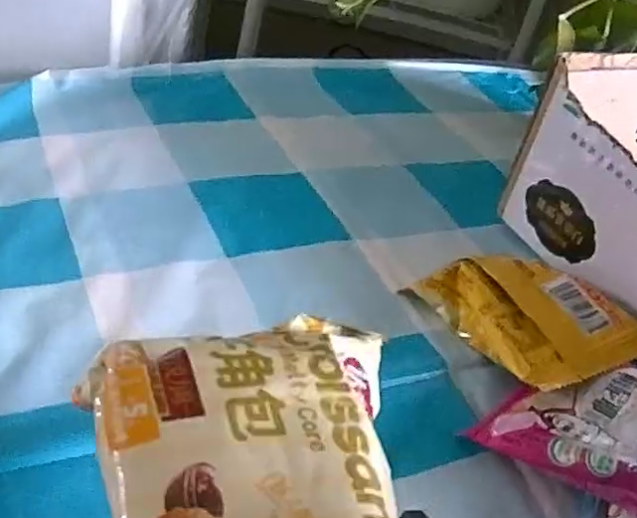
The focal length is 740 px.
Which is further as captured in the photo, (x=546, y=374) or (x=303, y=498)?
(x=546, y=374)

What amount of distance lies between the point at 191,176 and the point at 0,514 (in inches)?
7.23

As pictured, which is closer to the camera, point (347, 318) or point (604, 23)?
point (347, 318)

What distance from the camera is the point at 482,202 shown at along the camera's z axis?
0.360 m

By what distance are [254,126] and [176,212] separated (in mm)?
91

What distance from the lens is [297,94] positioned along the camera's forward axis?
418 mm

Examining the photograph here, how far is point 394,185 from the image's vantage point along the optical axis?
35.7 cm

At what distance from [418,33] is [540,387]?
1.636ft

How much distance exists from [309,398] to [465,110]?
0.355m

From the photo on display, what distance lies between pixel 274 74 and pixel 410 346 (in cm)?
22.4

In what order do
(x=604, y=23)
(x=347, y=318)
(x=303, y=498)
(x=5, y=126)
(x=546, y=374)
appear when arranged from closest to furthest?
1. (x=303, y=498)
2. (x=546, y=374)
3. (x=347, y=318)
4. (x=5, y=126)
5. (x=604, y=23)

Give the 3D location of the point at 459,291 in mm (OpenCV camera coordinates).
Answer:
(53, 12, 277)

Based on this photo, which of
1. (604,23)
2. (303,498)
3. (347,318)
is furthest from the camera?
(604,23)

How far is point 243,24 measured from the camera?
63.9cm

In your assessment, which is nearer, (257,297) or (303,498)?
(303,498)

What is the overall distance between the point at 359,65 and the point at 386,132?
87mm

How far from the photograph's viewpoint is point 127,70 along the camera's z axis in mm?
400

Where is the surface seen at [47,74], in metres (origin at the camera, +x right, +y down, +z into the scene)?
(-0.145, -0.104, 0.377)

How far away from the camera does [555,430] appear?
0.221 m

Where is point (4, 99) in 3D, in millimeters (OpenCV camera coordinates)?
(-160, -85, 353)

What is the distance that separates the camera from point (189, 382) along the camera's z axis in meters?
0.129

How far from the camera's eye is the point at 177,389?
128 mm

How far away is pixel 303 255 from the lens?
0.298 metres
